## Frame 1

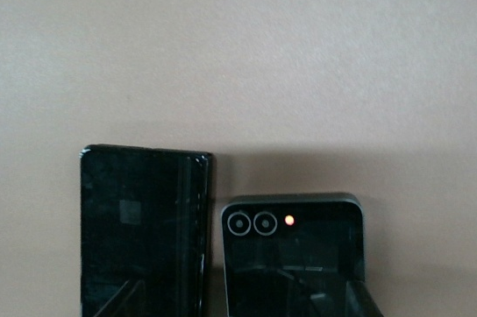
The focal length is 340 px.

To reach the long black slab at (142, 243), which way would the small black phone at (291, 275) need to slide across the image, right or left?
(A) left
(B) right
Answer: (A)
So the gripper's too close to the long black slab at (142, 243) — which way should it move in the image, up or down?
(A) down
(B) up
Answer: (A)
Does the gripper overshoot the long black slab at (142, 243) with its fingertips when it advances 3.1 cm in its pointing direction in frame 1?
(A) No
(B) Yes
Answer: (B)
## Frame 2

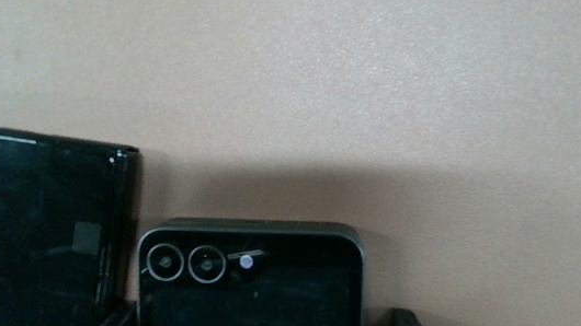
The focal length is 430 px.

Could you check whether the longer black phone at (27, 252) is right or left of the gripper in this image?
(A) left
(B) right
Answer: (A)
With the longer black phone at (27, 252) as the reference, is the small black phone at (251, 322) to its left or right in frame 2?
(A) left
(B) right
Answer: (B)
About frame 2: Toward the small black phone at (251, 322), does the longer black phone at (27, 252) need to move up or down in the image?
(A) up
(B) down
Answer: (B)
